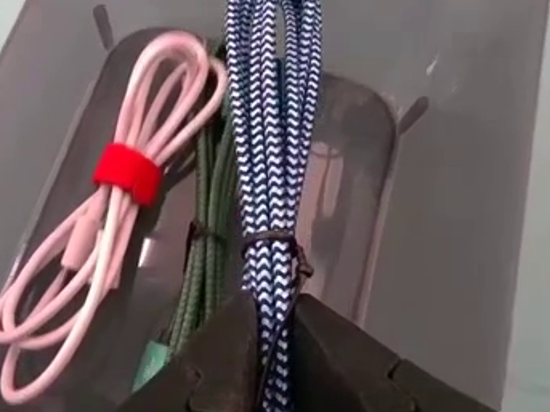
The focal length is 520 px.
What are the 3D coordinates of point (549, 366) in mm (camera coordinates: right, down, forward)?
(103, 61, 203)

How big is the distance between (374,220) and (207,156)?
6.9 cm

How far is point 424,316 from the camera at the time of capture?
198 mm

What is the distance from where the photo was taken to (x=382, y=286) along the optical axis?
199 mm

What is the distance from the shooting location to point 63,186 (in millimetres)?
193

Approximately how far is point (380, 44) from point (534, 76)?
7.0cm

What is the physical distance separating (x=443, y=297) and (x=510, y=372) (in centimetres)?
3.7

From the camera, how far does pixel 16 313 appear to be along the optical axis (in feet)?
0.569

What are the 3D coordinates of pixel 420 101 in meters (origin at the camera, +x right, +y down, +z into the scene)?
(0.060, -0.043, 0.226)

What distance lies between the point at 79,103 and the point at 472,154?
162mm

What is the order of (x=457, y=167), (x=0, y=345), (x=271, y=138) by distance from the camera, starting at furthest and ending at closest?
1. (x=457, y=167)
2. (x=0, y=345)
3. (x=271, y=138)

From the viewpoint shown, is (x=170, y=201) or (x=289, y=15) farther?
(x=170, y=201)

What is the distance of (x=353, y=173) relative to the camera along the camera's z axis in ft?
0.692

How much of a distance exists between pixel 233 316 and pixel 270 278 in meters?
0.021

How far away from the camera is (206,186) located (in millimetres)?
191

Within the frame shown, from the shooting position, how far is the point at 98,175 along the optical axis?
0.595ft

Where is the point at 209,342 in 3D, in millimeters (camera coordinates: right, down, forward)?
(-10, 21, 79)

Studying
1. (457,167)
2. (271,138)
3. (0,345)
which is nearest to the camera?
(271,138)

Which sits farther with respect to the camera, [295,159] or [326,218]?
[326,218]

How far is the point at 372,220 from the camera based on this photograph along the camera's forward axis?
8.10 inches

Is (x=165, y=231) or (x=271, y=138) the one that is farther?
(x=165, y=231)

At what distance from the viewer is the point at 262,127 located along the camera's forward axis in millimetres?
122
